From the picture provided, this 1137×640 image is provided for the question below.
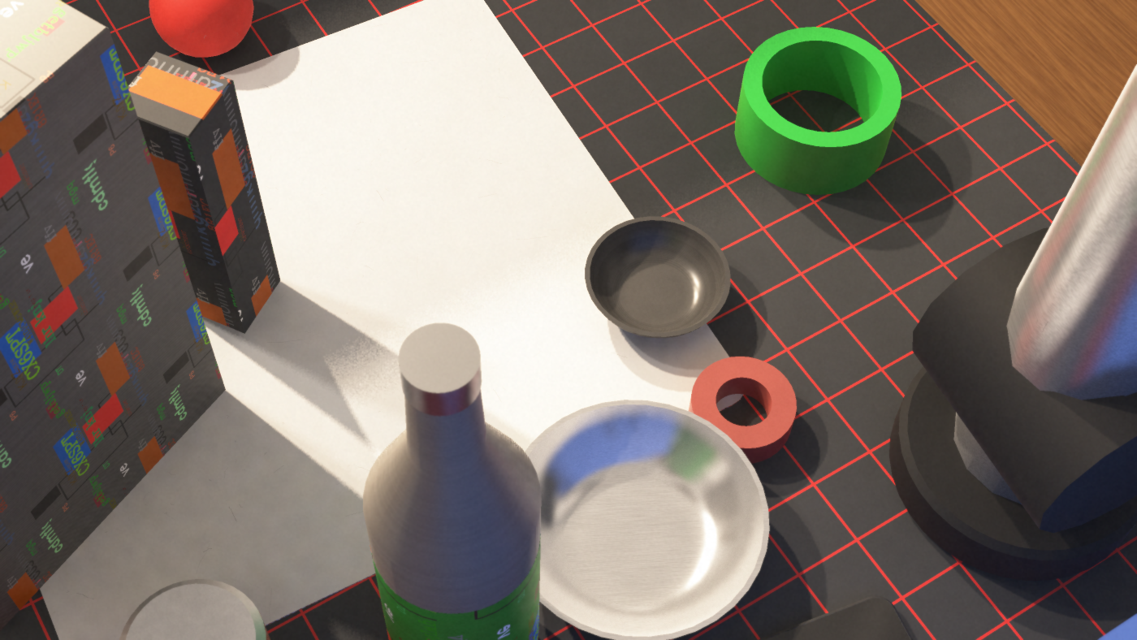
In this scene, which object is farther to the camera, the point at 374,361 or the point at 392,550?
the point at 374,361

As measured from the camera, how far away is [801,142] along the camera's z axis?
0.950 meters

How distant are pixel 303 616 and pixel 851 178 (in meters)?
0.433

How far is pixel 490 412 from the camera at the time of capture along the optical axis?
89.6 centimetres

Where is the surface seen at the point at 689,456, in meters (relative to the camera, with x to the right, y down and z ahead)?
(0.067, 0.076, 0.866)

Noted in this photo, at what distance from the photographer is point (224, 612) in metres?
0.699

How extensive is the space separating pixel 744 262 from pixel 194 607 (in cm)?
41.4

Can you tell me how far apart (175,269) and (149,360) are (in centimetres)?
5.5

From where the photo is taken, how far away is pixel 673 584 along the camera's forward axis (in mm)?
837

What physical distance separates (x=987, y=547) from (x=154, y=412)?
45.3 centimetres

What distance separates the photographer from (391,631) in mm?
737

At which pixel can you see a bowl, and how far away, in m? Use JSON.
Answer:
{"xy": [646, 520], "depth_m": 0.857}

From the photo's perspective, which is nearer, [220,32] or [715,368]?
[715,368]

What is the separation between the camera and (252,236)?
880mm

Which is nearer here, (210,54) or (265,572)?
(265,572)

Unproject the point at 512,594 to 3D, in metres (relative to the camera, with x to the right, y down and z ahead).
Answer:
(-0.025, 0.120, 0.679)

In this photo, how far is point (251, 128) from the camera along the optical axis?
1006mm

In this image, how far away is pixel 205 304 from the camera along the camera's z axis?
91.1cm
